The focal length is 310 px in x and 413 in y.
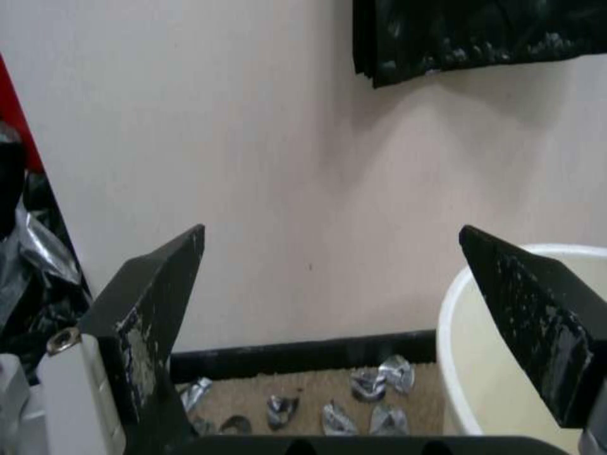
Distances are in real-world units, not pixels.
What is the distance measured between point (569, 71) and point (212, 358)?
0.615 metres

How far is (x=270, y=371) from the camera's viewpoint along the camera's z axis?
553 mm

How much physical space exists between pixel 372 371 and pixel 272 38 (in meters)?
0.431

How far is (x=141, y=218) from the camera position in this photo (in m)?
0.460

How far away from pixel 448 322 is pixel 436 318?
12.26 inches

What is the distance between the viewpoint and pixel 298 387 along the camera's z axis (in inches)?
20.97

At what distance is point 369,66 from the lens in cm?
33.3

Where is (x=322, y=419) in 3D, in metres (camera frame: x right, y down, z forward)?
(0.031, 0.226, 0.483)

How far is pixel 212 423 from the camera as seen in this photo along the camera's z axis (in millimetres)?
497

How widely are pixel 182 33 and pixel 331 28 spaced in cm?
18.0

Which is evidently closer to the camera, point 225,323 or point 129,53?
point 129,53

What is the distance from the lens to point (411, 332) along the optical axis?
536mm

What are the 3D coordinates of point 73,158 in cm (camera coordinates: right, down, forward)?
(-32.0, -7.3, 42.8)

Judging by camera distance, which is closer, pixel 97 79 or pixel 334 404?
pixel 97 79

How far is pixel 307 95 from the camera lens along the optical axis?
39.7 centimetres

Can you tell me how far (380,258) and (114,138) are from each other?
0.404m

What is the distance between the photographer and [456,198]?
446 mm

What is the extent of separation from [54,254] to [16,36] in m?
0.220

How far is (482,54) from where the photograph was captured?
0.345 metres

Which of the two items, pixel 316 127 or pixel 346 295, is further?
pixel 346 295

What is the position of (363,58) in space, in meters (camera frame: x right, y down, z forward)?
(0.065, -0.135, 0.328)
